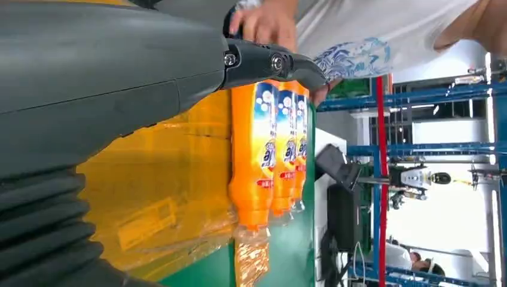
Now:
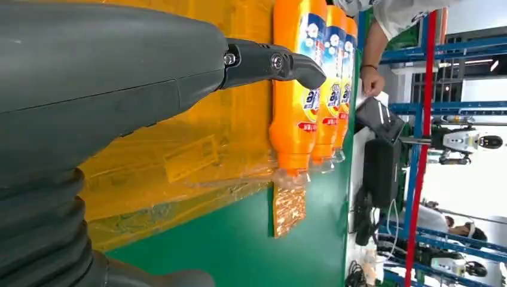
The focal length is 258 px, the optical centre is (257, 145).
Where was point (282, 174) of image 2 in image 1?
[242, 230]
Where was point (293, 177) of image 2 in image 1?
[253, 232]
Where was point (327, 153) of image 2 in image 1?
[286, 206]
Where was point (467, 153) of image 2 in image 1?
[423, 190]
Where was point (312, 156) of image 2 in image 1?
[272, 209]
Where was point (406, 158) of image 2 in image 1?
[370, 197]
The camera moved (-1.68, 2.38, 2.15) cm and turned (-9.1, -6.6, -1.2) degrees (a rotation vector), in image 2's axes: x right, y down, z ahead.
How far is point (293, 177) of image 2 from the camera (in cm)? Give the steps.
Match in image 1: (253, 232)
Lens distortion: small
With the camera's turn undone = (253, 232) rotated by (9.1, 6.6, 1.2) degrees = (281, 189)
Disparity in x = 281 − 293 = -12 px
Pixels from centre = 281 − 257 = 24 px
Depth = (focal length × move right − pixels from centre × move ahead) ÷ disparity = (258 × (-1.68) − 24 × 2.15) ÷ (-12) = (-433.44 − 51.6) ÷ (-12) = -485.04 ÷ (-12) = 40.4 cm
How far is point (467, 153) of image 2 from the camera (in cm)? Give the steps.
Match in image 1: (423, 190)
Lens distortion: small
With the camera's turn undone = (423, 190) rotated by (9.1, 6.6, 1.2) degrees = (465, 155)
Disparity in x = 465 − 467 = -2 px, too small to triangulate
Estimated depth ≈ 269.3 cm
